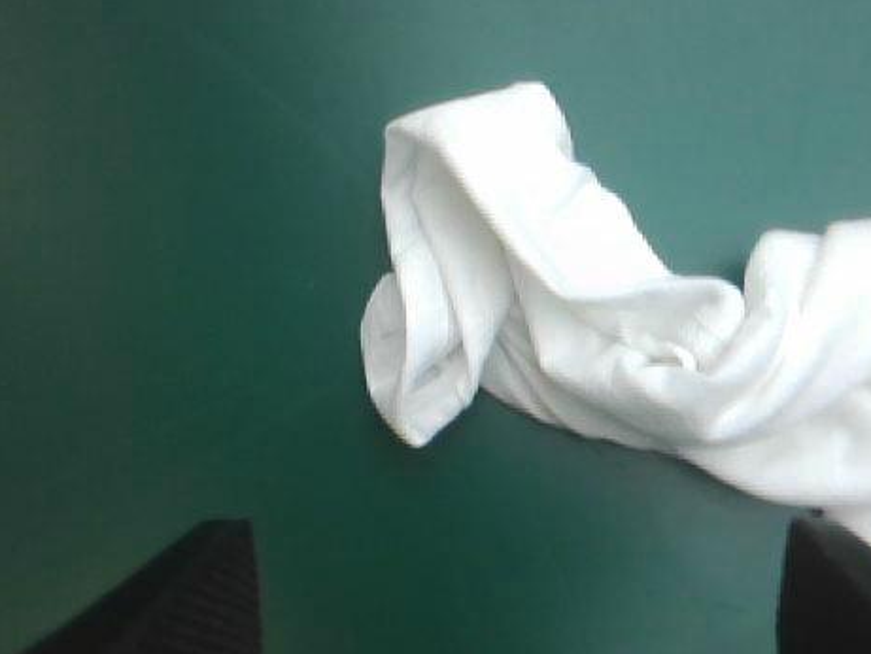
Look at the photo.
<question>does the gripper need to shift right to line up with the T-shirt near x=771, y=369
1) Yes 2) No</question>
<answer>1</answer>
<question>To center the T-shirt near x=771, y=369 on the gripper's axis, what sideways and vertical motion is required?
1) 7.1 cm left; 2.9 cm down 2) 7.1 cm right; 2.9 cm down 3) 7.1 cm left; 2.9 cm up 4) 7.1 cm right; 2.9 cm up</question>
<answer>2</answer>
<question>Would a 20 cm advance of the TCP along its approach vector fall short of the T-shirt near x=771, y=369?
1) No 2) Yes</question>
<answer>1</answer>
